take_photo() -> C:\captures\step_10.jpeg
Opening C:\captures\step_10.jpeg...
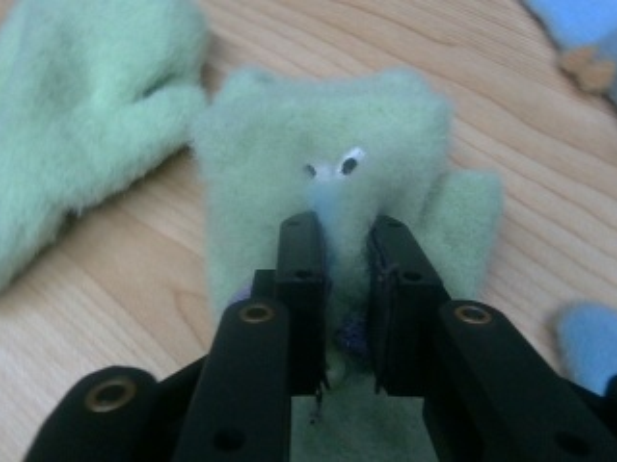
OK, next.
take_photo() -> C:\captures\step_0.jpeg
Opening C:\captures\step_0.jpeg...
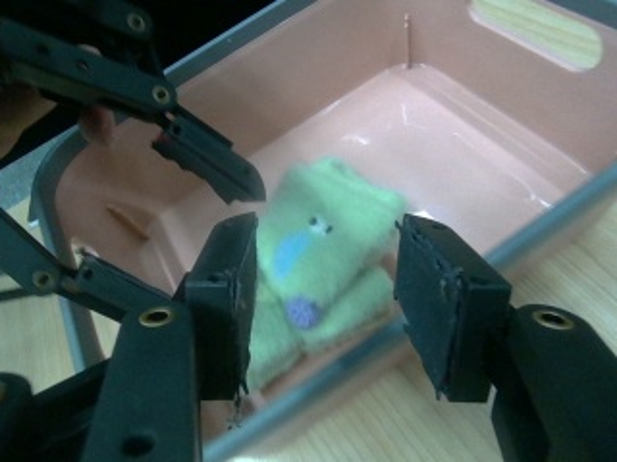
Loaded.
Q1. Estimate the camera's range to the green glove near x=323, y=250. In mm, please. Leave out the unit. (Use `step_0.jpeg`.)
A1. 197

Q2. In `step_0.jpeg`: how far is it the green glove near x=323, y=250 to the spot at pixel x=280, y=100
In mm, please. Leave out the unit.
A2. 133

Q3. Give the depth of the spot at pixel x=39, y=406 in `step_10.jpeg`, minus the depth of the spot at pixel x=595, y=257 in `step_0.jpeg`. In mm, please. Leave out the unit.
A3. -114

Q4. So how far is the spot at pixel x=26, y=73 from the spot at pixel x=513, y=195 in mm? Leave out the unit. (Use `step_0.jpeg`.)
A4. 236

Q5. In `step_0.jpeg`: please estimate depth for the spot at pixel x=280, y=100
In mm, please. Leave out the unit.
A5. 283

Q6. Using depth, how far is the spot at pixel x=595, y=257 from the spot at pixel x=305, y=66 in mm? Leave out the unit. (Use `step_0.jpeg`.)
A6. 199

